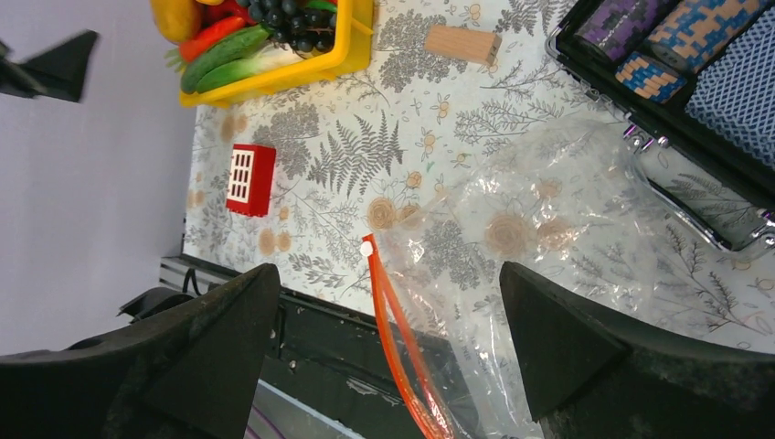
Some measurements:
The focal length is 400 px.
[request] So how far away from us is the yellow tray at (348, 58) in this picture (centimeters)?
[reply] 43.2 cm
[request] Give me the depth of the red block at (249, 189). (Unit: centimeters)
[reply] 55.0 cm
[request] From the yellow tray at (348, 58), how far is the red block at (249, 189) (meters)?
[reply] 0.234 m
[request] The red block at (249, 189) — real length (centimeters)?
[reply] 9.8 cm
